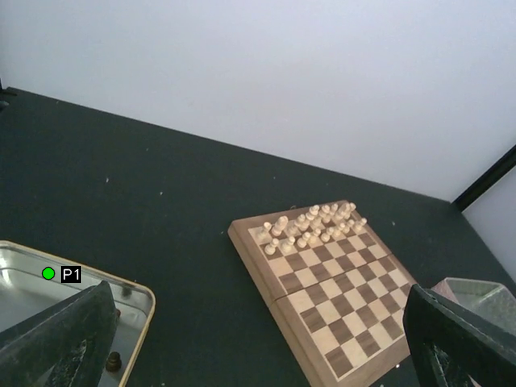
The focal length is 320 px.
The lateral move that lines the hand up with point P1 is 0.24 meters to the left.
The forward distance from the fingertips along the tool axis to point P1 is 0.20 meters.
